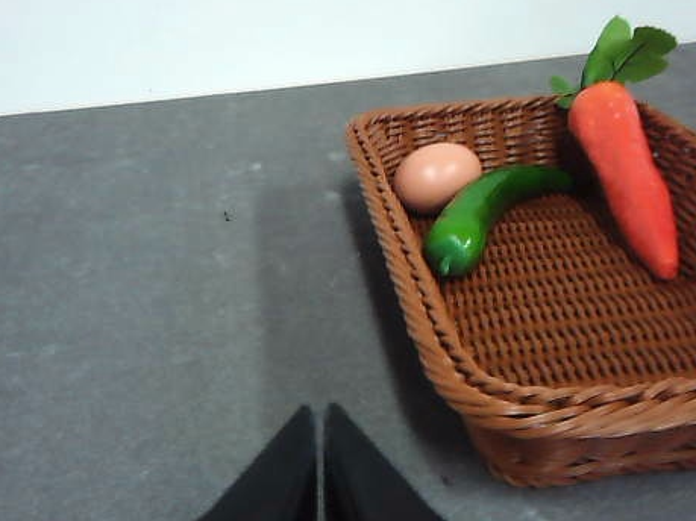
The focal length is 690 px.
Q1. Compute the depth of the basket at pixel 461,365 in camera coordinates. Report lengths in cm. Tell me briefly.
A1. That's 23.4 centimetres.

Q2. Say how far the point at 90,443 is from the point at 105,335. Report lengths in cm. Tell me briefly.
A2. Around 8.0 centimetres.

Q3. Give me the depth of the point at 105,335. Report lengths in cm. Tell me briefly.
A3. 36.5 centimetres, roughly.

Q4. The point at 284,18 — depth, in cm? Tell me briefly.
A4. The point at 284,18 sits about 69.9 centimetres away.

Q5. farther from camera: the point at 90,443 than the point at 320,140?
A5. No

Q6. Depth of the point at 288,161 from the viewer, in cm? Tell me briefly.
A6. 56.4 centimetres, roughly.

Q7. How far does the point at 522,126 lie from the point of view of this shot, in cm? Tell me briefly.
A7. About 47.1 centimetres from the camera.

